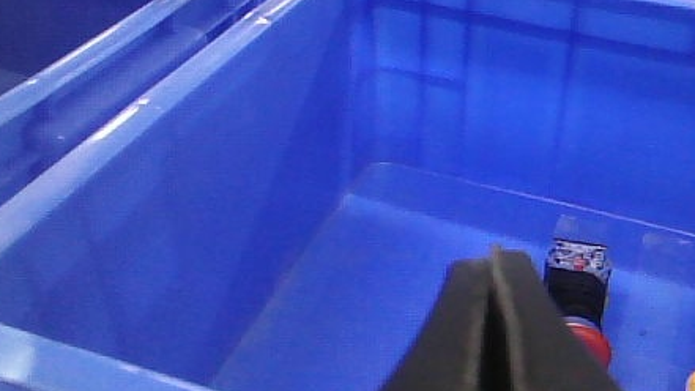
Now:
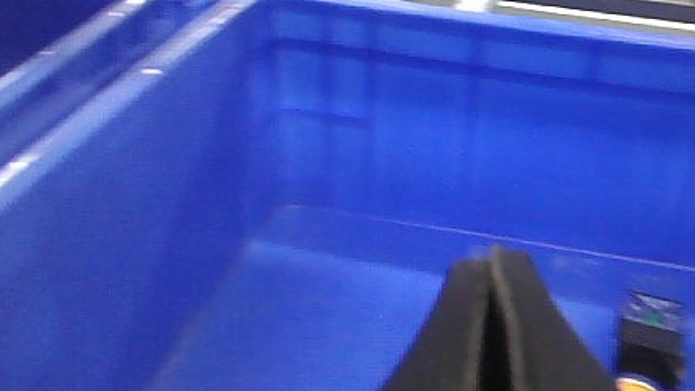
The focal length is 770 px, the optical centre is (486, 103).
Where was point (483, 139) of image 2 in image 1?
[578, 109]
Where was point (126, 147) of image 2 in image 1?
[238, 94]
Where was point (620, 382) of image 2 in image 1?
out of view
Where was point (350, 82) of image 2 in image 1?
[448, 44]
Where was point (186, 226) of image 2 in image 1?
[286, 175]
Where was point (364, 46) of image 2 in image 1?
[462, 8]
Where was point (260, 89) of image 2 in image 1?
[359, 45]
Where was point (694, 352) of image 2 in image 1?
out of view
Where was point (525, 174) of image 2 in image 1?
[620, 147]
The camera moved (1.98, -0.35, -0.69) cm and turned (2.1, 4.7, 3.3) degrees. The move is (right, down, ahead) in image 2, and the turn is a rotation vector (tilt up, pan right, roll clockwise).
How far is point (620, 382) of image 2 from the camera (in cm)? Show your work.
Same point in image 1: out of view, so can't triangulate
Depth ≈ 38.3 cm
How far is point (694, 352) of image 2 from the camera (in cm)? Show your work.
Same point in image 1: out of view, so can't triangulate
Depth ≈ 43.3 cm
